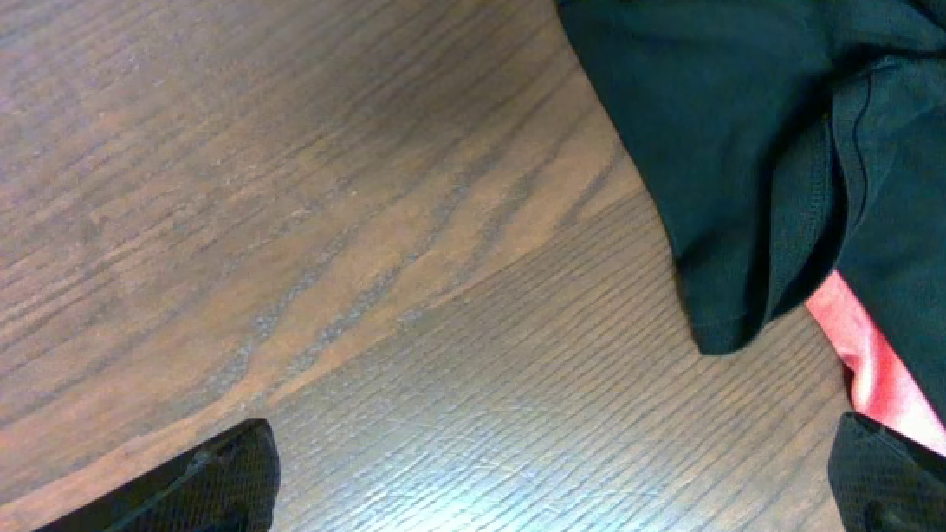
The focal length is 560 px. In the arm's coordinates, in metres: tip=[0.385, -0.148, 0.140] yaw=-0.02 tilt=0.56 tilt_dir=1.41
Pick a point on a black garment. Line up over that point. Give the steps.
Black garment: at (853, 94)
Spot straight below the gripper: (519, 380)
Offset right in the picture ≈ 0.137 m
Offset up in the picture ≈ 0.122 m
Picture right, in the arm's axes = (cos(yaw), sin(yaw)) = (cos(-0.02), sin(-0.02)) = (1.000, -0.020)
Picture up, in the arm's axes = (-sin(yaw), cos(yaw)) = (0.020, 1.000)
Move = offset right × picture right + offset up × picture up = 0.137 × (1.000, -0.020) + 0.122 × (0.020, 1.000) = (0.139, 0.119) m
Goal = tip + move = (0.385, -0.148) + (0.139, 0.119) = (0.524, -0.029) m
Length of the move = √(0.139² + 0.119²) = 0.183 m
Lined up before the move (within 0.02 m)? 0.183 ≥ 0.02, so no
